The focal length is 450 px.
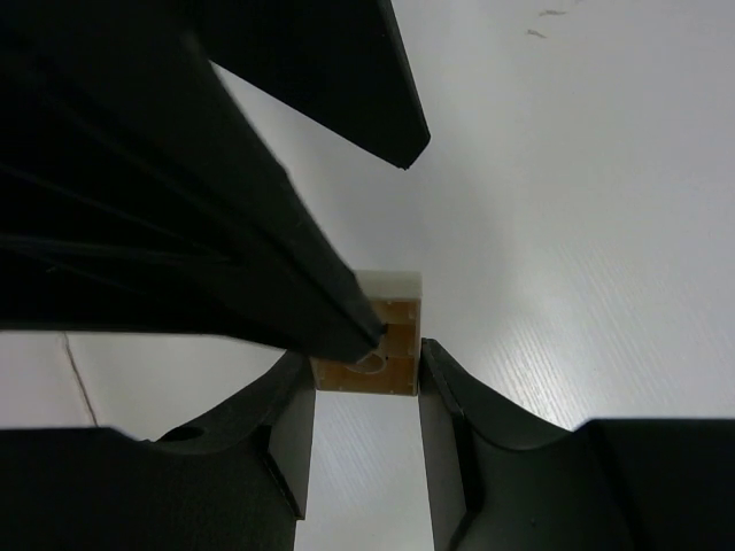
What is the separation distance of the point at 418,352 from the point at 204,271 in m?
0.07

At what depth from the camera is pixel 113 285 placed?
0.248 ft

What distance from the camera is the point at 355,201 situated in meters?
0.34

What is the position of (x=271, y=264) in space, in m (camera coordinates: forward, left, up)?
(0.067, 0.015, 0.002)

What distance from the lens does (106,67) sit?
0.04 metres

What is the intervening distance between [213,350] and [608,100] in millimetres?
348

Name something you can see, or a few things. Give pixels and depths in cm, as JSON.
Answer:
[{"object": "pale brick", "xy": [393, 327], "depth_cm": 12.1}]

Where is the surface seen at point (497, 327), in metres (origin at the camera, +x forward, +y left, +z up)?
(0.321, -0.086, -0.033)

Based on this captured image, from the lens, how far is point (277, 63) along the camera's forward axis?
0.11 m

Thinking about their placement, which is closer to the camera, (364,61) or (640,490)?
(640,490)

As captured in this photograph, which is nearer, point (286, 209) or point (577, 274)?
point (286, 209)

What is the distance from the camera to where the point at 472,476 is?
0.224ft

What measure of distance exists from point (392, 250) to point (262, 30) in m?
0.24

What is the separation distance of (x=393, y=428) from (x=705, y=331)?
0.22 meters

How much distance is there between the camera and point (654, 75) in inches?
11.67

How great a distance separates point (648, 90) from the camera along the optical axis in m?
0.30

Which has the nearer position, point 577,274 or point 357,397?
point 577,274

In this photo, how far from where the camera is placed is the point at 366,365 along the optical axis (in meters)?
0.13
